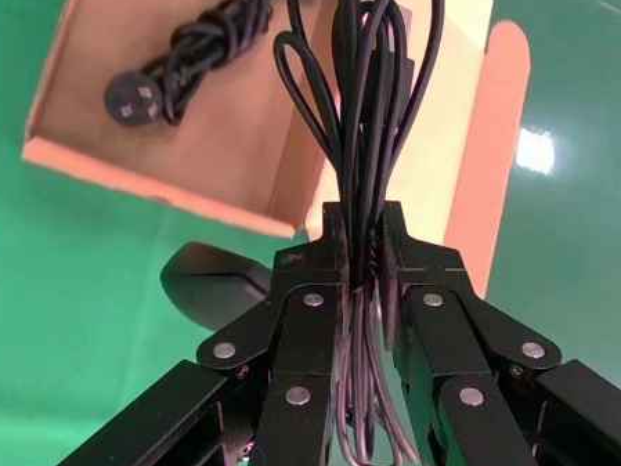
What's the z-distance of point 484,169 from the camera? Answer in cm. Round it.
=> The camera is 54 centimeters from point 484,169.
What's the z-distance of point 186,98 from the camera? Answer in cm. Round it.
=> The camera is 42 centimeters from point 186,98.
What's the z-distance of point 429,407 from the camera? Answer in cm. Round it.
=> The camera is 10 centimeters from point 429,407.
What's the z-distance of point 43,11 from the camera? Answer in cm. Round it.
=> The camera is 39 centimeters from point 43,11.
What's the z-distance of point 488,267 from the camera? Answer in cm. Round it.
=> The camera is 55 centimeters from point 488,267.
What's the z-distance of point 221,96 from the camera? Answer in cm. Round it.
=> The camera is 44 centimeters from point 221,96.
